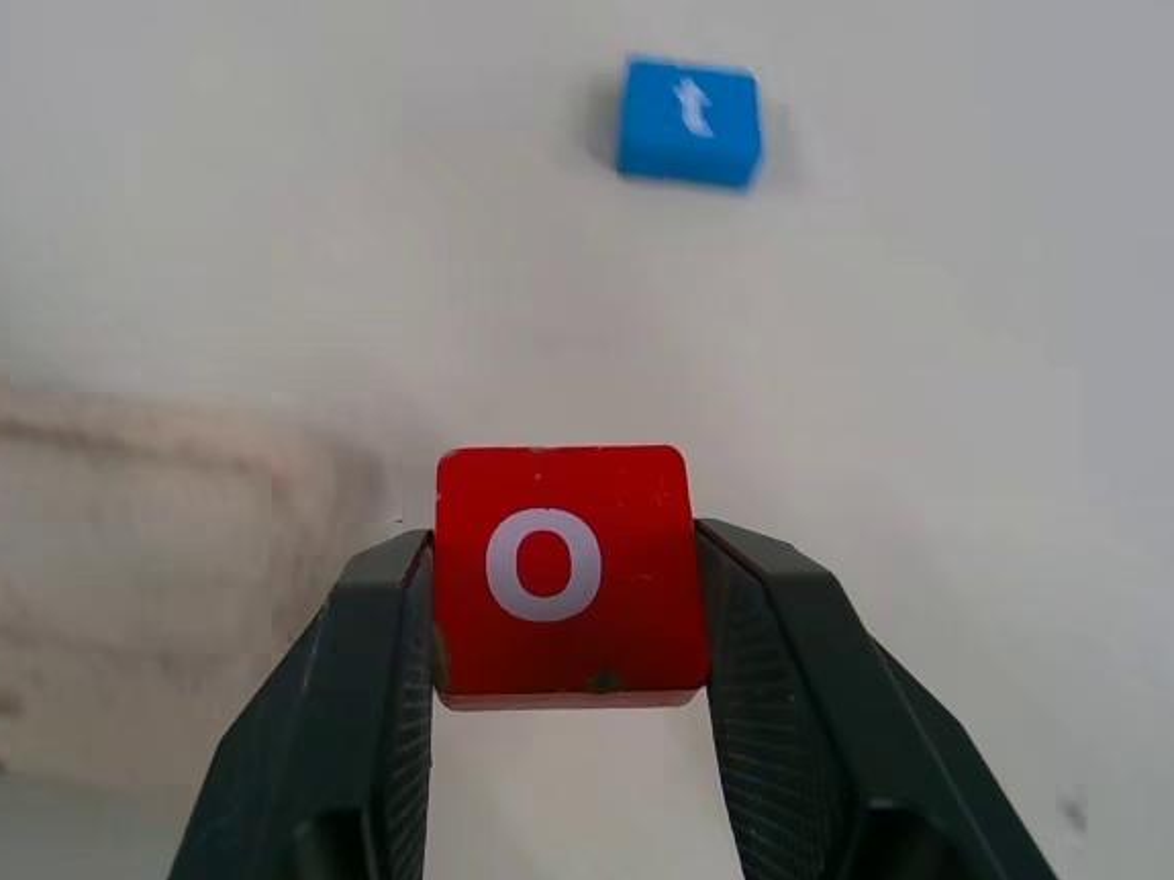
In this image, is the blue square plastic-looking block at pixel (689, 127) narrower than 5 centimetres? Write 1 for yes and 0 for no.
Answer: 1
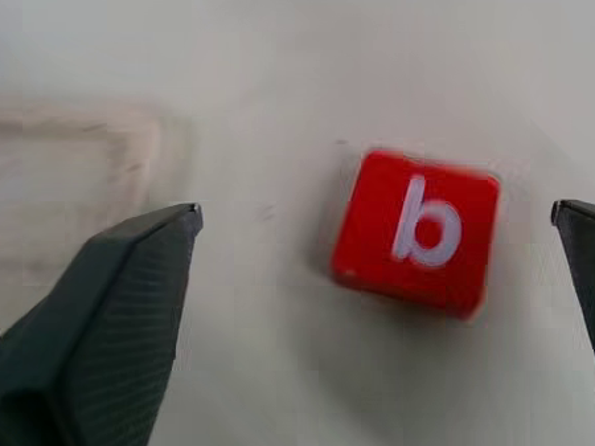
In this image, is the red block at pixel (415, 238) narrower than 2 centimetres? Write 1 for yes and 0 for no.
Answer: 0
